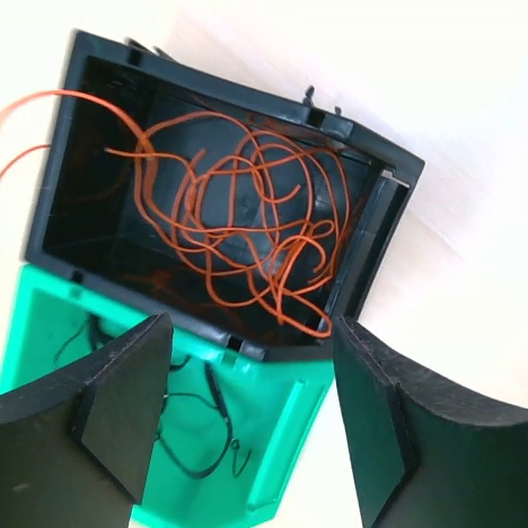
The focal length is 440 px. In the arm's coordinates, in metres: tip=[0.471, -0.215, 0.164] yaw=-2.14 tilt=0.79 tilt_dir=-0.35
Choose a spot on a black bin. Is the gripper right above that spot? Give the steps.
Black bin: pixel (55, 188)
Where the gripper would land: (306, 274)
Gap right in the picture ≈ -0.122 m
Gap up in the picture ≈ 0.052 m
Picture right, in the arm's axes = (cos(yaw), sin(yaw)) = (cos(-2.14), sin(-2.14)) = (-0.539, -0.842)
Picture up, in the arm's axes = (-sin(yaw), cos(yaw)) = (0.842, -0.539)
Move = gap right × picture right + gap up × picture up = -0.122 × (-0.539, -0.842) + 0.052 × (0.842, -0.539) = (0.110, 0.075) m
Goal = tip + move = (0.471, -0.215) + (0.110, 0.075) = (0.581, -0.140) m
Length of the move = √(0.110² + 0.075²) = 0.133 m
Lined up (within 0.02 m)? 0.133 ≥ 0.02, so no
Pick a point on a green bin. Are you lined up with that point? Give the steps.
Green bin: pixel (275, 450)
Where the gripper would land: (306, 274)
Gap right in the picture ≈ -0.014 m
Gap up in the picture ≈ -0.104 m
Picture right, in the arm's axes = (cos(yaw), sin(yaw)) = (cos(-2.14), sin(-2.14)) = (-0.539, -0.842)
Picture up, in the arm's axes = (-sin(yaw), cos(yaw)) = (0.842, -0.539)
Move = gap right × picture right + gap up × picture up = -0.014 × (-0.539, -0.842) + (-0.104) × (0.842, -0.539) = (-0.080, 0.068) m
Goal = tip + move = (0.471, -0.215) + (-0.080, 0.068) = (0.391, -0.147) m
Length of the move = √((-0.080)² + 0.068²) = 0.105 m
Lined up (within 0.02 m)? 0.105 ≥ 0.02, so no
